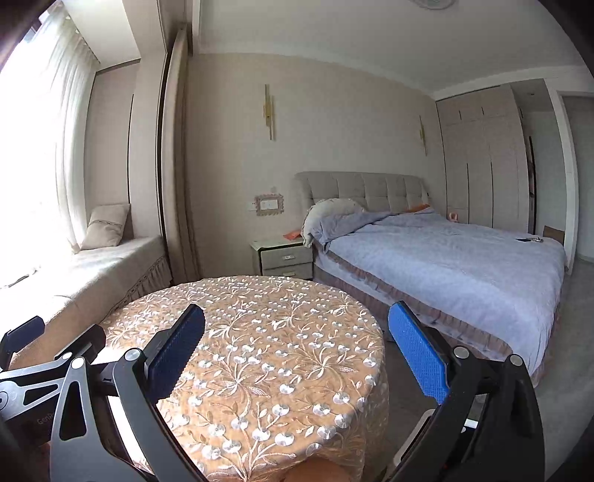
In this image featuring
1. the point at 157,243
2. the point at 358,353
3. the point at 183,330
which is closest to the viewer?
the point at 183,330

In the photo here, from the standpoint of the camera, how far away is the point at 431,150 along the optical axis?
9.264 feet

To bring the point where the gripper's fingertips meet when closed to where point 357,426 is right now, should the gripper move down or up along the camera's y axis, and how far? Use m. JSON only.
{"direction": "down", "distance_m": 0.234}

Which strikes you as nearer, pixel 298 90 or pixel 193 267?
pixel 193 267

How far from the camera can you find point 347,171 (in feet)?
7.860

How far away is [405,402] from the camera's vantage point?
72.1cm

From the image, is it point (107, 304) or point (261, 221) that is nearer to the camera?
point (107, 304)

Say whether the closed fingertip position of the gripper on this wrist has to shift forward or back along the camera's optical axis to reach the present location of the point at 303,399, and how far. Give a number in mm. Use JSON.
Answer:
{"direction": "forward", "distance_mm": 169}

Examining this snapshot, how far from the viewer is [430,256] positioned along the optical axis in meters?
1.079

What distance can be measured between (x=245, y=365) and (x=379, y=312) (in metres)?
1.041

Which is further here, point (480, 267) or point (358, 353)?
point (480, 267)

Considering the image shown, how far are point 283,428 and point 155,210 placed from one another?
1673mm

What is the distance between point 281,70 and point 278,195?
1421 millimetres

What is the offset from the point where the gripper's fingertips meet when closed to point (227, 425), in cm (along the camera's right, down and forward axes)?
(-10.0, 22.5, 11.4)

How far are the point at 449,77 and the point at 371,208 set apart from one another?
2494 millimetres

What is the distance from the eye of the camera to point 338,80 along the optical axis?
2169 millimetres

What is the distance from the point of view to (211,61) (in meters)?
1.670

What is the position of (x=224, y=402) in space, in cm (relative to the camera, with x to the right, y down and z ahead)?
(-11.5, 25.4, 28.9)

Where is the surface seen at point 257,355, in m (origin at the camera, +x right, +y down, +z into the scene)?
(-0.079, 0.224, 0.419)

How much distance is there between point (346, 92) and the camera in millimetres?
2230

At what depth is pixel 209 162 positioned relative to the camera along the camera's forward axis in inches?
75.05

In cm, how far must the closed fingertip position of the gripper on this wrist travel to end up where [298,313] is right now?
47.5

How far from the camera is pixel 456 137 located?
265.0 cm

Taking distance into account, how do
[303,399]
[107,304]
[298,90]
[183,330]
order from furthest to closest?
[298,90], [107,304], [303,399], [183,330]

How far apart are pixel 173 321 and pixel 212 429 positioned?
387mm

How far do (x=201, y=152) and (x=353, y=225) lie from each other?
1522mm

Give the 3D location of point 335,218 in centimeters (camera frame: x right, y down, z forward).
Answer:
(32.7, -21.9, 190.3)
